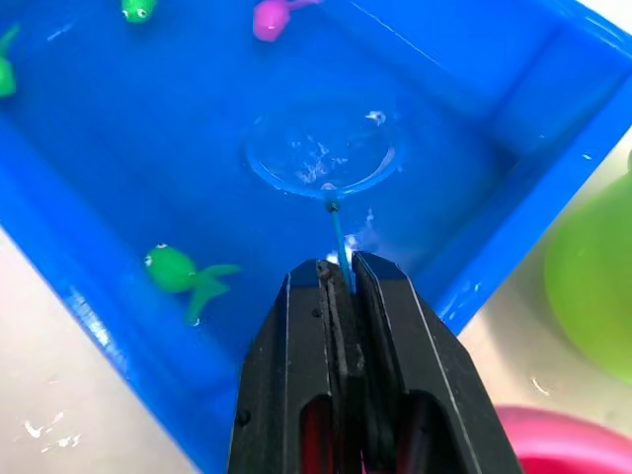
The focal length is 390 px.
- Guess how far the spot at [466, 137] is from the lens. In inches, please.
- Around 7.6 in
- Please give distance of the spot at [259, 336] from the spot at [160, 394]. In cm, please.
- Around 4.6 cm
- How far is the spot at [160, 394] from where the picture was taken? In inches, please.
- Around 3.8 in
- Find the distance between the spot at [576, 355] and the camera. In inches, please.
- Around 6.9 in
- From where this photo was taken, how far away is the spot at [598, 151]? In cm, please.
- Around 13.4 cm
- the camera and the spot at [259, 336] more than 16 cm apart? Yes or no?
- No
